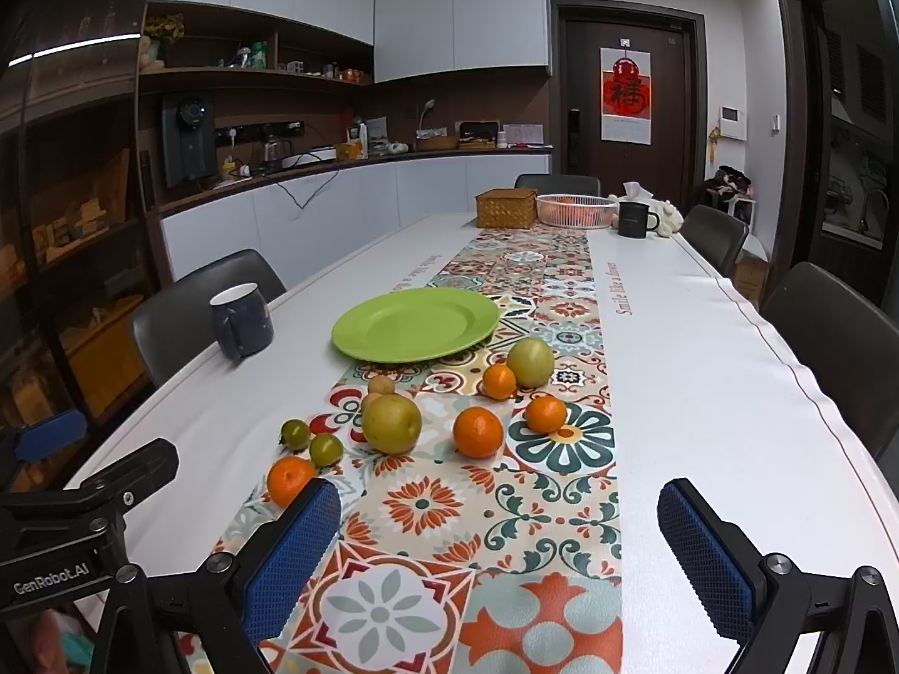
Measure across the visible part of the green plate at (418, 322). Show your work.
Actual size ~ 21.9 cm
Edge pixels: (332, 336), (498, 313)
Size in pixels = sqrt((498 - 332)**2 + (336 - 313)**2) = 168 px
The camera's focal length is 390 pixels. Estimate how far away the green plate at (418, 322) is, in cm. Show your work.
Distance from the camera = focal length * actual size / size in pixels = 390 * 21.9 / 168 = 50.8 cm
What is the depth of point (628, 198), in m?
1.11
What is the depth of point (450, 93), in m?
1.99
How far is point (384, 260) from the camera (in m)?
0.83
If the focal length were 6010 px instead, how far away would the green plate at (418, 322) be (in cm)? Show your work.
Distance from the camera = focal length * actual size / size in pixels = 6010 * 21.9 / 168 = 783.4 cm
